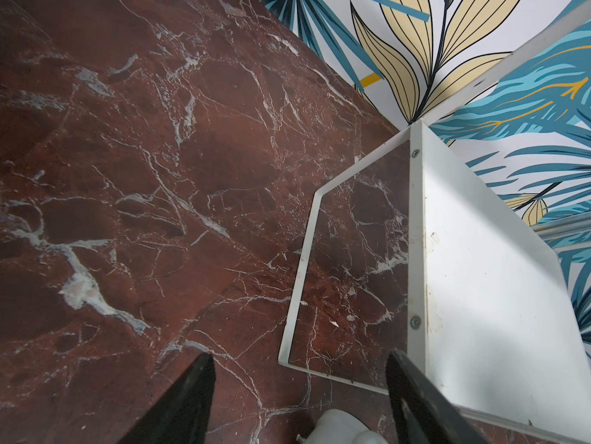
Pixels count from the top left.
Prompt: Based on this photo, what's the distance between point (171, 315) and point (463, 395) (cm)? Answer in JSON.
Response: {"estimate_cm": 22.2}

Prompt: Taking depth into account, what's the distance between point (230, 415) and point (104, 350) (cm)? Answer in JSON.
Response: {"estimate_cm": 11.5}

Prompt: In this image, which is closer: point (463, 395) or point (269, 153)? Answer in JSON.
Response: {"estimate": "point (463, 395)"}

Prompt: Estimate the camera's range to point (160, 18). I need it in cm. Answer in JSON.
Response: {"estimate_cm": 29.9}

